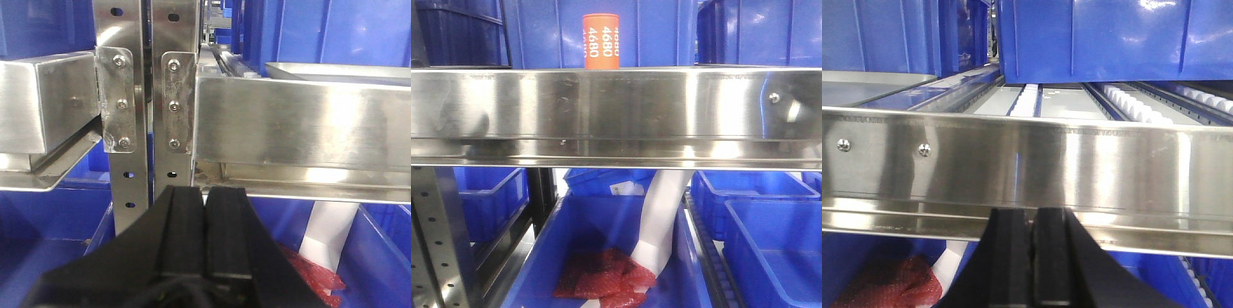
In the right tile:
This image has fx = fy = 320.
Counting only the direction the gripper points, the steel rail at pixel (1027, 167) is ahead of the jaw tips by 0.093 m.
